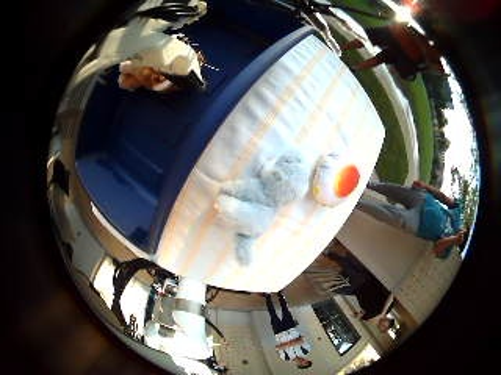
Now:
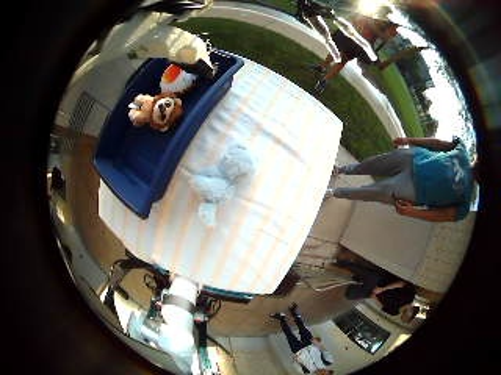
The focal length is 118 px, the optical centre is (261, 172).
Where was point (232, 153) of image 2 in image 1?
[289, 172]
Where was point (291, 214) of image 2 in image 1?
[320, 228]
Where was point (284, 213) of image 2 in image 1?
[314, 227]
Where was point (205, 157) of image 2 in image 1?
[236, 156]
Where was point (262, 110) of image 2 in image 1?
[317, 98]
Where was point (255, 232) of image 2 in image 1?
[281, 245]
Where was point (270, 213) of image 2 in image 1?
[301, 228]
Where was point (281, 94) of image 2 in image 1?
[339, 83]
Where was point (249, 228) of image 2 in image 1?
[276, 243]
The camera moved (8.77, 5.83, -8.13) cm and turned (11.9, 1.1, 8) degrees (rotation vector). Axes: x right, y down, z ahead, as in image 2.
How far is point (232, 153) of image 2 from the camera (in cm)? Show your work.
Match in image 1: (289, 172)
Lens distortion: small
Corrected for the turn = (289, 172) rotated by (-11.9, -1.1, -8) degrees = (289, 193)
Shift in x = 289 - 232 = 57 px
Pixels from centre = 289 - 261 = 28 px
Depth = (focal length * move right - pixels from centre * move ahead) / shift = (118 * 8.77 - 28 * (-8.13)) / 57 = (1034.86 - (-227.64)) / 57 = 1262.5 / 57 = 22.1 cm
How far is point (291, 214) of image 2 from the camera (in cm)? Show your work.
Match in image 1: (320, 228)
Lens distortion: too large to triangulate
Estimated depth ~ 32.6 cm
